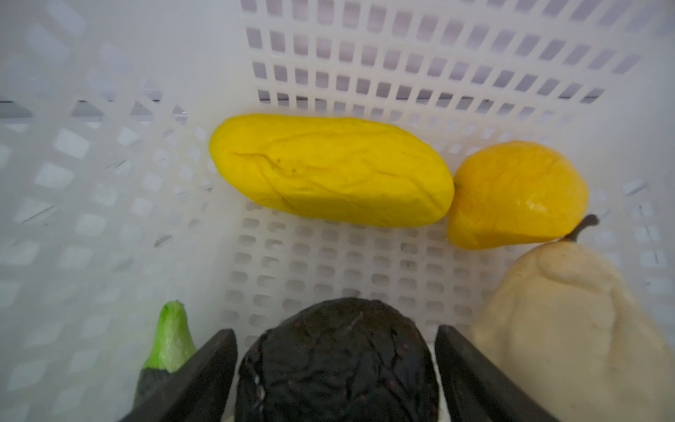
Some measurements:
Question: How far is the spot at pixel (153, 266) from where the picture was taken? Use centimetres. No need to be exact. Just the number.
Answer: 10

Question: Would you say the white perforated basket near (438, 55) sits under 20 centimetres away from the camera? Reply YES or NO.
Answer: YES

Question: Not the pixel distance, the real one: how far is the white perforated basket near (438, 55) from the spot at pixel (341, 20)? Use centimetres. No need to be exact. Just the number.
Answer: 4

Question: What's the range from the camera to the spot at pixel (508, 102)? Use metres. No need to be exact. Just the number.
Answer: 0.12

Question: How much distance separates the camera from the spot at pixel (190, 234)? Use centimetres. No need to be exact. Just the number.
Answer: 12

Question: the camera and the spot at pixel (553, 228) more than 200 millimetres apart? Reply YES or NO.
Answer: NO

